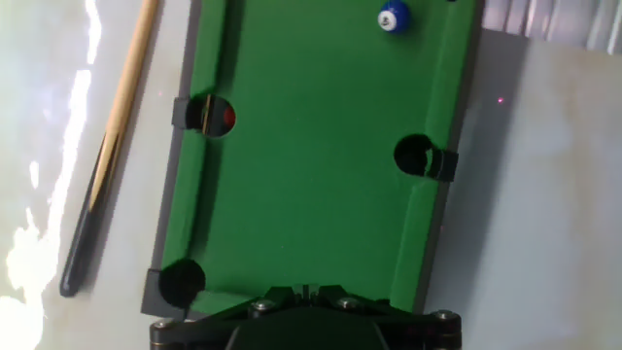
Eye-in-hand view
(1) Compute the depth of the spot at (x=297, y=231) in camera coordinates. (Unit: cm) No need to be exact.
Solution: 38
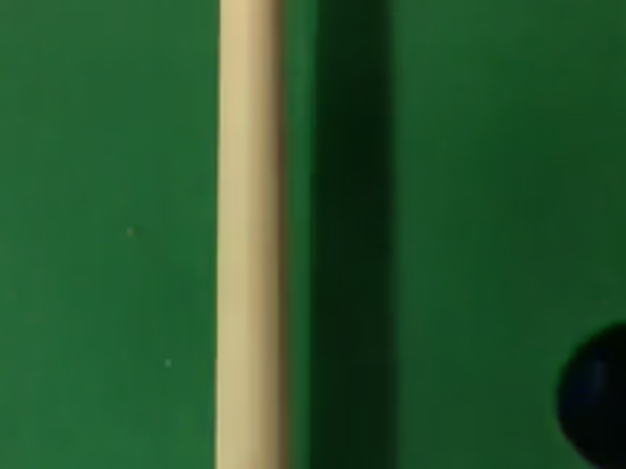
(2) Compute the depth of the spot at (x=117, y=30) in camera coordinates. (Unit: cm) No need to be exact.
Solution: 28
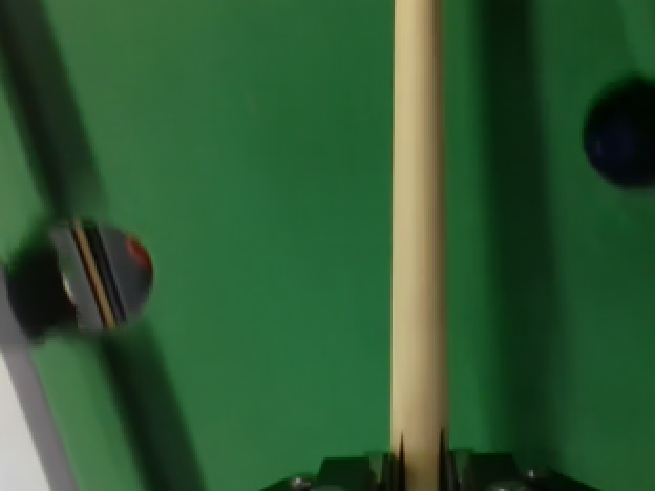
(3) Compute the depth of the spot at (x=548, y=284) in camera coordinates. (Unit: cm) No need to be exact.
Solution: 28
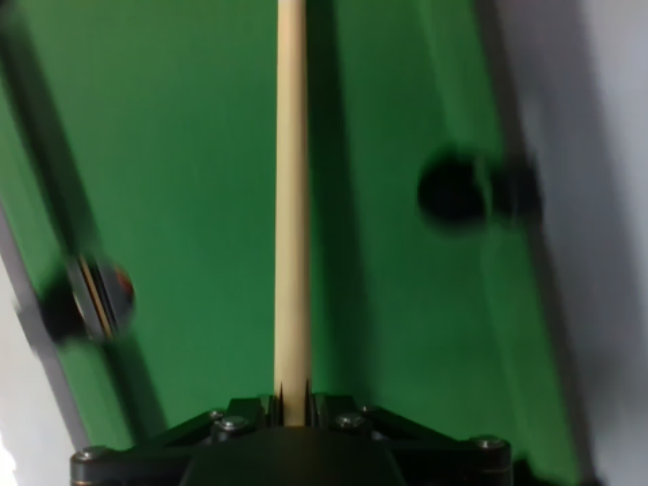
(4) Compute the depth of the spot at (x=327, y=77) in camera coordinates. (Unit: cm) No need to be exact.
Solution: 26
